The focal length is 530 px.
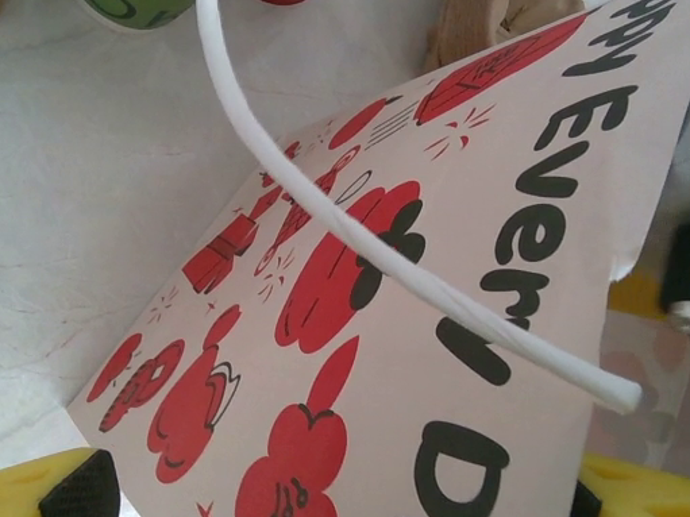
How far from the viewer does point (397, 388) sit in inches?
4.17

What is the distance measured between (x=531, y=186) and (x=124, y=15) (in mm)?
238

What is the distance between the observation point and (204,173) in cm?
31.4

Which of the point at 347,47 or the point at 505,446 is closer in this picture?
the point at 505,446

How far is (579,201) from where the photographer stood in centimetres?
10.1

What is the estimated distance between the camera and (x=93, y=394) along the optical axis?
0.251 meters

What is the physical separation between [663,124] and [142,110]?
26.7cm

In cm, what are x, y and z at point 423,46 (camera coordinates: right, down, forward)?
(6.1, -16.6, 42.4)

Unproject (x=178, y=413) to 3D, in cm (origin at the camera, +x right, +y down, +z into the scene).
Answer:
(-5.7, 5.3, 17.7)

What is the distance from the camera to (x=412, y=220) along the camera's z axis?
14.2 cm

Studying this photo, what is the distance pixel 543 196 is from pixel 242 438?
9.6cm

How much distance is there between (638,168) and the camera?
93mm

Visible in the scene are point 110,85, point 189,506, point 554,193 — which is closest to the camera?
point 554,193

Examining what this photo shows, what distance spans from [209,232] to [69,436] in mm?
133

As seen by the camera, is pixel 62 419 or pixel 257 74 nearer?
pixel 62 419

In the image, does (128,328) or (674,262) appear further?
(128,328)

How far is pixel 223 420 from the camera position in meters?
0.152

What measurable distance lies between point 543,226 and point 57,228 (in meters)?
0.246

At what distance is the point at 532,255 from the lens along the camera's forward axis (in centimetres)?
10.1

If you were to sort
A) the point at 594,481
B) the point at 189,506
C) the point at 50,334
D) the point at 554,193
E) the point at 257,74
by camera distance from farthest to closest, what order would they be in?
the point at 257,74 > the point at 50,334 > the point at 189,506 > the point at 554,193 > the point at 594,481

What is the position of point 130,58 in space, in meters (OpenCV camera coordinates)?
(-0.119, -0.111, 0.290)

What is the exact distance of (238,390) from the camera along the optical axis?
157mm

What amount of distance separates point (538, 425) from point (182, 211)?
26.2 centimetres
